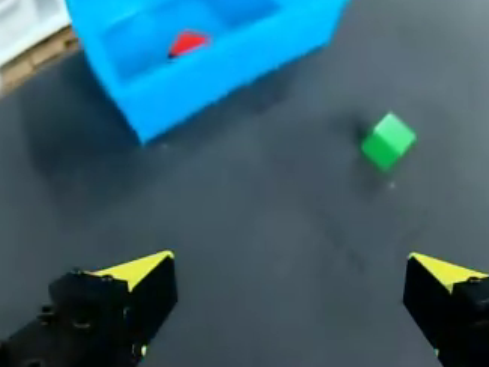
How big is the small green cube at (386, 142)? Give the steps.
True span ~ 4.1 cm
Edge pixels: (370, 159), (404, 125)
Span in pixels = sqrt((404 - 370)**2 + (159 - 125)**2) = 48 px
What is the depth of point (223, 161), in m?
0.240
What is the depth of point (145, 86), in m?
0.185
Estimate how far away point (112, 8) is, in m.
0.269
